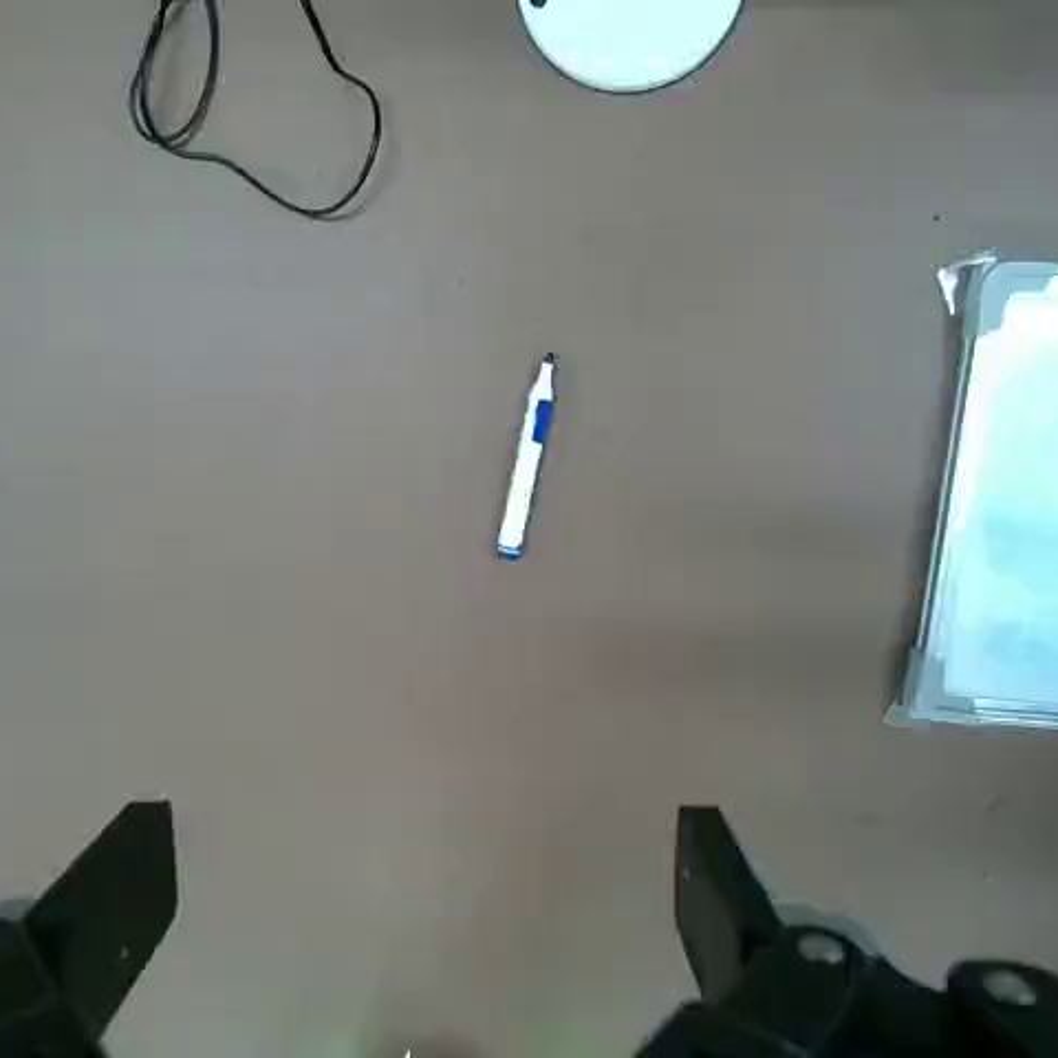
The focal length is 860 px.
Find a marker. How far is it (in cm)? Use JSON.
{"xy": [543, 391], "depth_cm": 55.6}
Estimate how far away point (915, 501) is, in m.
0.557
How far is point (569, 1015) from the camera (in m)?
0.629
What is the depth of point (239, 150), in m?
0.551
